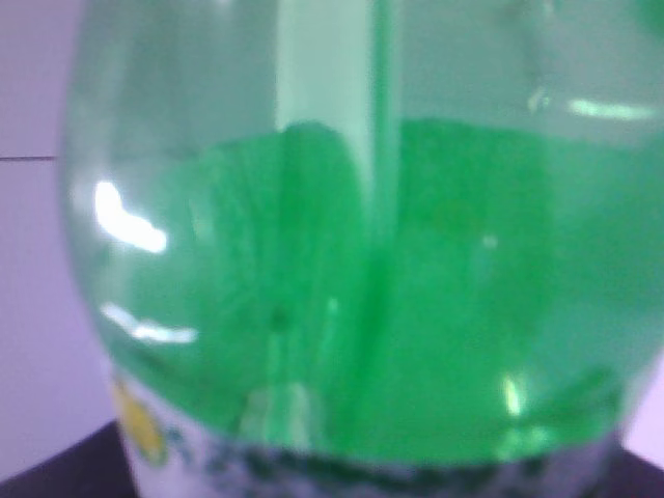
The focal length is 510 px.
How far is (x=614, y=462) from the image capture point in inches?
2.76

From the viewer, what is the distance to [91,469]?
0.07 meters

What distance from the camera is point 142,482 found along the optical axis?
0.208 ft

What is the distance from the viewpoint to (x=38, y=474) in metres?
0.07

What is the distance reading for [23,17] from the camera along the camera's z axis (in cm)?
31.6
